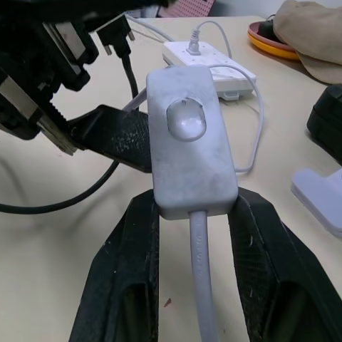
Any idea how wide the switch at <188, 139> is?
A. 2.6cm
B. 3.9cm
A

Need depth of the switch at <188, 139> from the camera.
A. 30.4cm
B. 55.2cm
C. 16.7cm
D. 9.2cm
D

